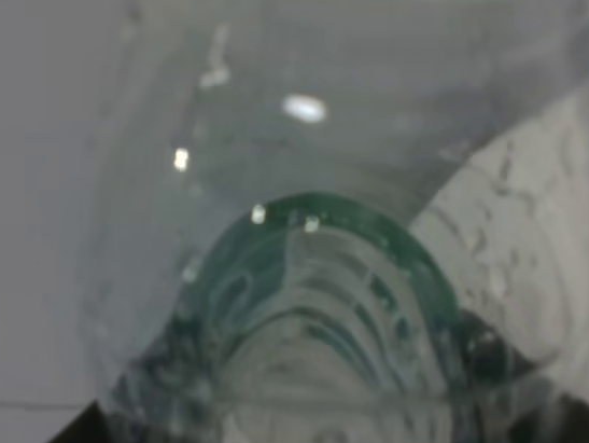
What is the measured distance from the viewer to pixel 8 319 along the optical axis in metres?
0.318

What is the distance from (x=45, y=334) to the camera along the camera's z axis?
321mm

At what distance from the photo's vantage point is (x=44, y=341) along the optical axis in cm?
32.2

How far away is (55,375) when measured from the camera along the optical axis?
0.326 m

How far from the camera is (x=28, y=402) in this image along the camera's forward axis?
32.8 cm

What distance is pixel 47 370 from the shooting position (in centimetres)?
32.5
